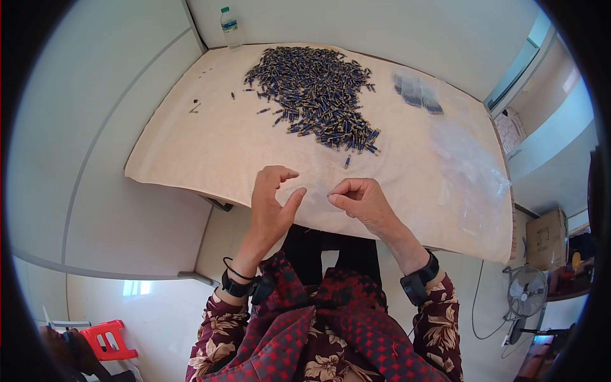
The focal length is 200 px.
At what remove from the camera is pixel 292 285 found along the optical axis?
491 millimetres

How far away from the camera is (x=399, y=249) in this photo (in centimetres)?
28.6

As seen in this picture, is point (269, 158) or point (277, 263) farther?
point (277, 263)

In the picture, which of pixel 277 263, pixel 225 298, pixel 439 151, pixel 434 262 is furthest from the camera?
pixel 277 263

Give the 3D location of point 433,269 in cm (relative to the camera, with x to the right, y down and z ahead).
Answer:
(22.1, 13.0, 26.8)

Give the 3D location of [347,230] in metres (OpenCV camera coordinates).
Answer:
(0.084, 0.072, 0.387)

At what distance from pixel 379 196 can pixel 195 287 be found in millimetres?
1194

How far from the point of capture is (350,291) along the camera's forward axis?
0.45 metres

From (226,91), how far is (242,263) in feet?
1.78

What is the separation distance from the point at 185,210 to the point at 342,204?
1094 millimetres

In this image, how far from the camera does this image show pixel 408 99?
0.52m

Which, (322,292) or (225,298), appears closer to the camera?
(225,298)

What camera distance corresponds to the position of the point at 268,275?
518 millimetres

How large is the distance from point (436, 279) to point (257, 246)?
1.042ft

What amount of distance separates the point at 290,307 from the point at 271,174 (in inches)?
12.47

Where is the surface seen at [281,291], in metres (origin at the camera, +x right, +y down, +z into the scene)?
(-0.065, 0.263, 0.482)

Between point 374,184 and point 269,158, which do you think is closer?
point 374,184

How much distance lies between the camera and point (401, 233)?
273mm

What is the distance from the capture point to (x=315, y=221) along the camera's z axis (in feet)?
1.30

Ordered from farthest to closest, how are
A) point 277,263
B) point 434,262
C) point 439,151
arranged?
1. point 277,263
2. point 439,151
3. point 434,262

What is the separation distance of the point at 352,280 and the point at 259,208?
1.145 feet

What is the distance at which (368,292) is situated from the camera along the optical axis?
486mm

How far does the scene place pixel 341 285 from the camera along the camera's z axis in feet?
1.52
